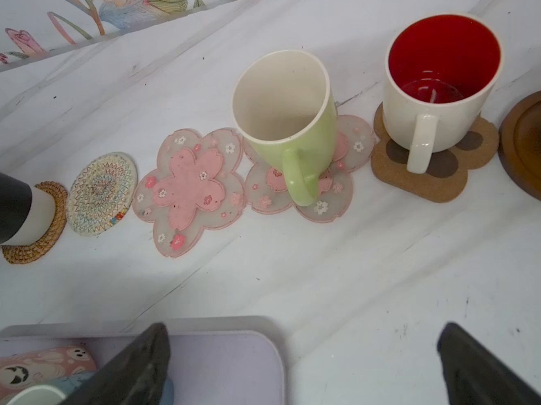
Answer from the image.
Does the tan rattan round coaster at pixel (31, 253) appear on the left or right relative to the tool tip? left
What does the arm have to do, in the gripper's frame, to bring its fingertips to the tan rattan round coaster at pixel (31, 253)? left: 13.6 in, down: 5.9 in and forward: 8.7 in
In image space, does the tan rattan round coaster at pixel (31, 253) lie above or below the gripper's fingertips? above
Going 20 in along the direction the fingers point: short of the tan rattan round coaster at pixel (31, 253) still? no
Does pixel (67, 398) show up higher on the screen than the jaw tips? no
